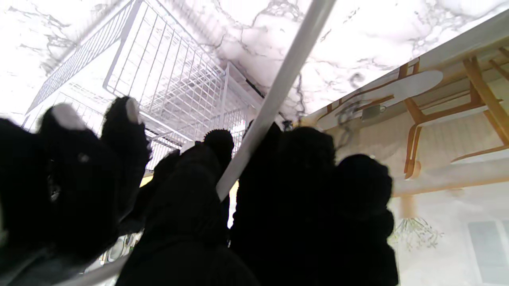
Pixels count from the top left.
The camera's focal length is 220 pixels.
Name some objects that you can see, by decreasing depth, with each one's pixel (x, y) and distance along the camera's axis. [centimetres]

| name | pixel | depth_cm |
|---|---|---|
| metal chain | [345, 115] | 78.2 |
| white wire basket | [176, 137] | 63.1 |
| wooden chair | [482, 99] | 46.2 |

